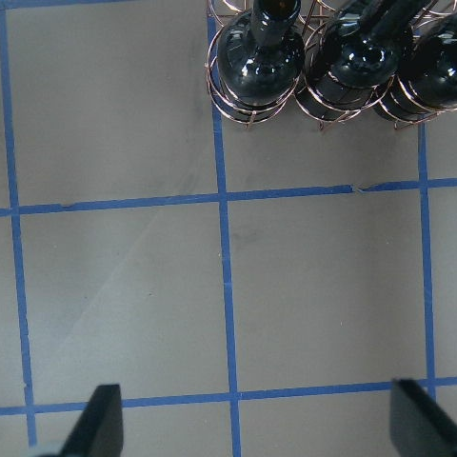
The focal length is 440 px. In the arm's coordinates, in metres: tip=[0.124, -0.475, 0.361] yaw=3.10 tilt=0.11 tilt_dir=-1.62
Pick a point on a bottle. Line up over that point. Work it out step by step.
Bottle: at (358, 52)
Spot straight below the gripper: (231, 281)
Offset right in the picture ≈ 0.097 m
Offset up in the picture ≈ 0.194 m
Picture right, in the arm's axes = (cos(yaw), sin(yaw)) = (cos(3.10), sin(3.10)) = (-0.999, 0.042)
Picture up, in the arm's axes = (-sin(yaw), cos(yaw)) = (-0.042, -0.999)
Move = offset right · picture right + offset up · picture up = 0.097 · (-0.999, 0.042) + 0.194 · (-0.042, -0.999) = (-0.105, -0.190) m
Goal = tip + move = (0.124, -0.475) + (-0.105, -0.190) = (0.019, -0.665) m
Distance to move = √((-0.105)² + (-0.190)²) = 0.217 m
Lined up to begin with (within 0.02 m)? 0.217 ≥ 0.02, so no
